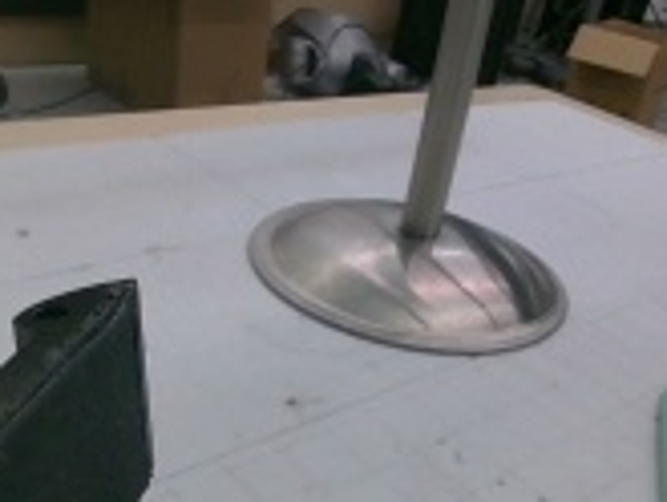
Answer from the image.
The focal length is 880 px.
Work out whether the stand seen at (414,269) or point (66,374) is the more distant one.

the stand seen at (414,269)

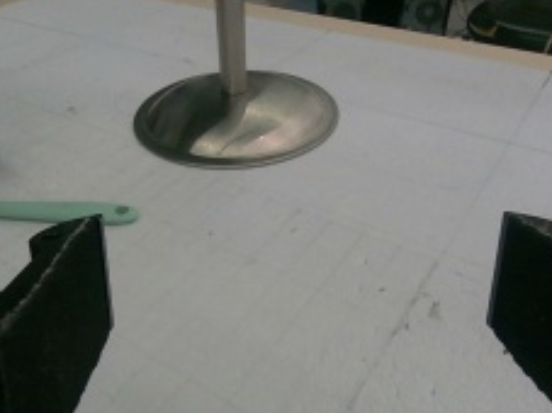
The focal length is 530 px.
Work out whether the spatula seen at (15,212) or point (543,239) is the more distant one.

the spatula seen at (15,212)

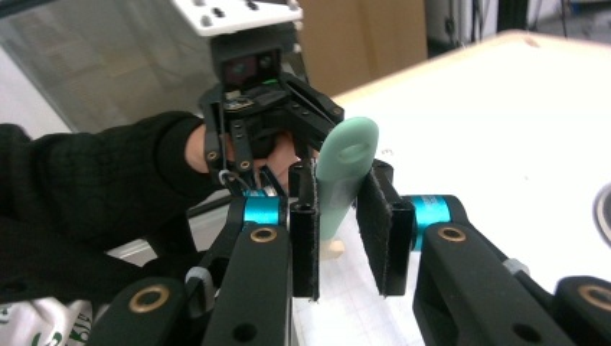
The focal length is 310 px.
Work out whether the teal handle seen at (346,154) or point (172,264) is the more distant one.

point (172,264)

